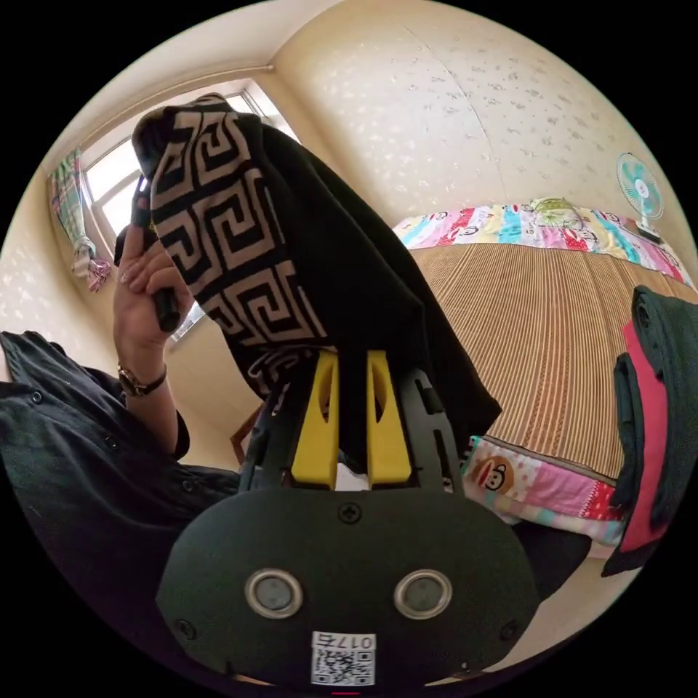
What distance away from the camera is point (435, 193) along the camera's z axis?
1.494 metres

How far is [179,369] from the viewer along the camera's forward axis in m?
1.488

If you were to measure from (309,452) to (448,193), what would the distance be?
2262 millimetres

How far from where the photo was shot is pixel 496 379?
1.354ft

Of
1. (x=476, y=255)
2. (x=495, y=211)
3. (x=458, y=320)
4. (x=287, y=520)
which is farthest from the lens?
(x=495, y=211)

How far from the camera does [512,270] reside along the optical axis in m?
0.635

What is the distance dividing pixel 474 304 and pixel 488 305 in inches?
2.06

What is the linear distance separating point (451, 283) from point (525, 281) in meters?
0.305

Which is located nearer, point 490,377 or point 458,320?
point 490,377

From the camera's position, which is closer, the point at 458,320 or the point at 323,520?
the point at 323,520

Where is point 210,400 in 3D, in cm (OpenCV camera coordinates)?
(-138.7, 43.4, 173.6)

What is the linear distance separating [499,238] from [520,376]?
3.075ft

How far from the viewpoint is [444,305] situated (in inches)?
27.34

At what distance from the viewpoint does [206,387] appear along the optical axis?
167.5 cm

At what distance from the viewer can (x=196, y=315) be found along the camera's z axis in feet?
4.958

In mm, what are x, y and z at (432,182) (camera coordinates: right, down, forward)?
(790, -1651, 1422)

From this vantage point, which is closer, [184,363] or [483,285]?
[483,285]

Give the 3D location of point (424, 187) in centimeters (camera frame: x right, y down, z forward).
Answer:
(73.5, -165.7, 150.6)

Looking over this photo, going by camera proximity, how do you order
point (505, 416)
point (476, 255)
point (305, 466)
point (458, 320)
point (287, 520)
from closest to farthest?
point (287, 520) < point (305, 466) < point (505, 416) < point (458, 320) < point (476, 255)

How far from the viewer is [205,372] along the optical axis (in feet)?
5.351

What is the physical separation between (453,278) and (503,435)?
2.260 ft

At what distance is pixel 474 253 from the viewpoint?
848 millimetres

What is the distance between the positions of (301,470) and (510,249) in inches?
47.15
